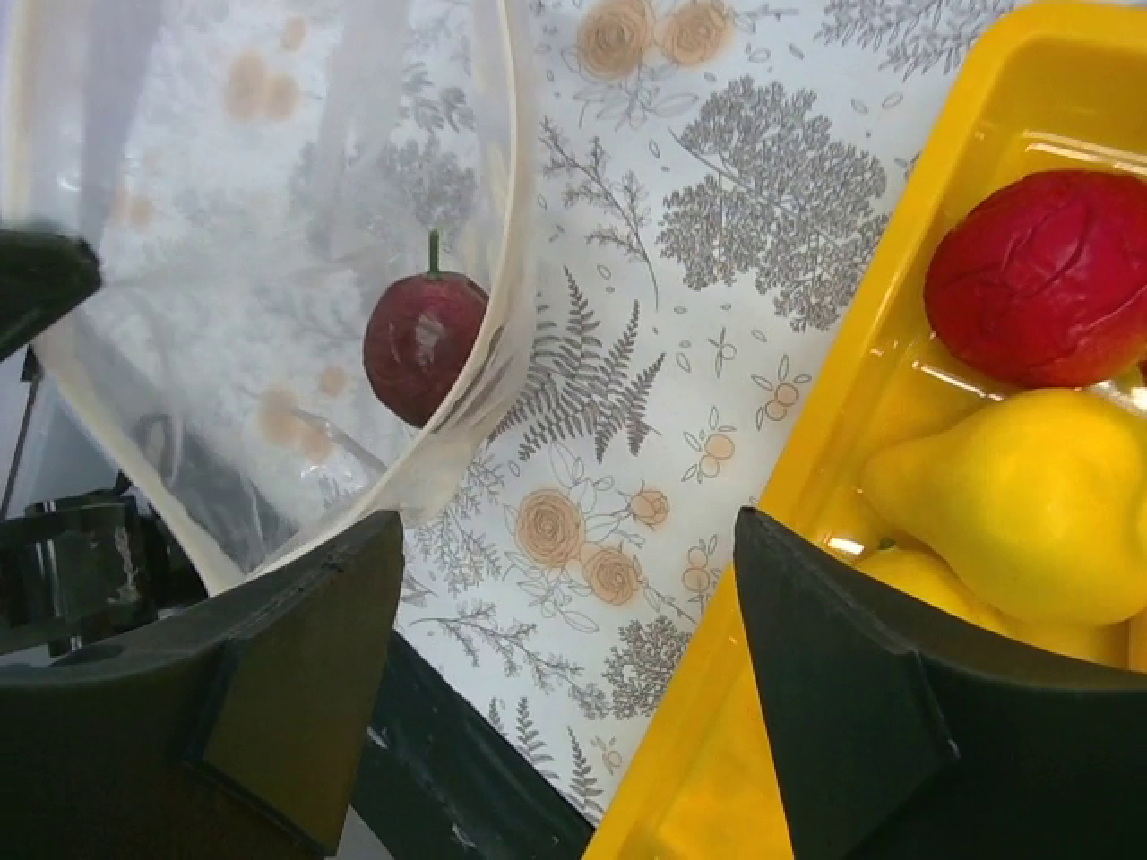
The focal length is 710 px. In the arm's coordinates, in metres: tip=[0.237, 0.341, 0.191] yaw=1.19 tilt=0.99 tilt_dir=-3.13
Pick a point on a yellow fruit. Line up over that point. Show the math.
Yellow fruit: at (1026, 493)
Going straight down, the gripper lands at: (780, 486)
Gap right in the picture ≈ 0.087 m
Gap up in the picture ≈ 0.004 m
Picture right, in the arm's axes = (cos(yaw), sin(yaw)) = (cos(1.19), sin(1.19)) = (0.372, 0.928)
Picture up, in the arm's axes = (-sin(yaw), cos(yaw)) = (-0.928, 0.372)
Move = gap right × picture right + gap up × picture up = 0.087 × (0.372, 0.928) + 0.004 × (-0.928, 0.372) = (0.029, 0.082) m
Target = tip + move = (0.237, 0.341) + (0.029, 0.082) = (0.266, 0.423) m
Distance to move = √(0.029² + 0.082²) = 0.087 m
Lined up before moving (within 0.02 m)? 0.087 ≥ 0.02, so no
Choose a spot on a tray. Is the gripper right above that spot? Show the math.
Tray: at (1045, 90)
Going straight down, the gripper lands at: (780, 486)
Gap right in the picture ≈ 0.093 m
Gap up in the picture ≈ 0.126 m
Picture right, in the arm's axes = (cos(yaw), sin(yaw)) = (cos(1.19), sin(1.19)) = (0.372, 0.928)
Picture up, in the arm's axes = (-sin(yaw), cos(yaw)) = (-0.928, 0.372)
Move = gap right × picture right + gap up × picture up = 0.093 × (0.372, 0.928) + 0.126 × (-0.928, 0.372) = (-0.082, 0.133) m
Target = tip + move = (0.237, 0.341) + (-0.082, 0.133) = (0.155, 0.474) m
Distance to move = √((-0.082)² + 0.133²) = 0.156 m
Lined up (within 0.02 m)? 0.156 ≥ 0.02, so no
